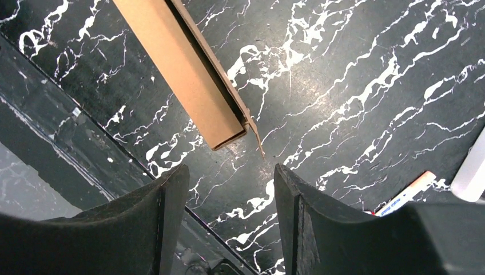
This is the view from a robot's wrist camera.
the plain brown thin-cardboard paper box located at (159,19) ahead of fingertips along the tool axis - 8.8 centimeters
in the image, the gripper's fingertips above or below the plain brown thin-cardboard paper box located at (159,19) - Below
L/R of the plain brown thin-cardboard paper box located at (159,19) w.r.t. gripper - Left
